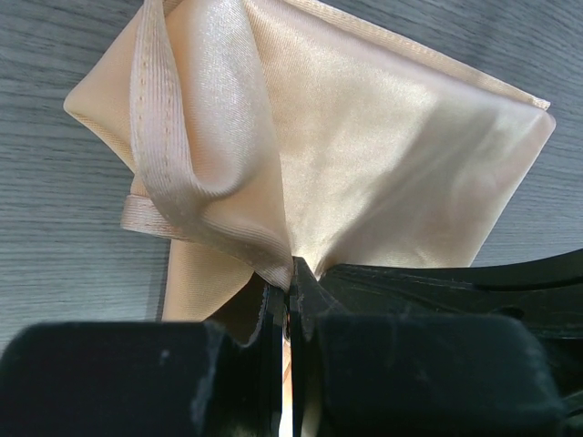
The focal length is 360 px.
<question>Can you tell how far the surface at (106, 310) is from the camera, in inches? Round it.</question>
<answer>Looks like 5 inches.</answer>
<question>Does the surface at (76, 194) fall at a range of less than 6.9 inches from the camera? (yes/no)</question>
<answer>yes</answer>
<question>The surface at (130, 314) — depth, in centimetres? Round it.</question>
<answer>Roughly 14 centimetres.</answer>
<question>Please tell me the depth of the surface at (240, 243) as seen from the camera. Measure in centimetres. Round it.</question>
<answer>Maybe 12 centimetres.</answer>
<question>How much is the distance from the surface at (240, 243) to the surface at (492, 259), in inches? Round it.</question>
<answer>It comes to 7 inches.</answer>
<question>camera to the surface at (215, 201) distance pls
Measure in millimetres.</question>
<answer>About 112 millimetres.</answer>
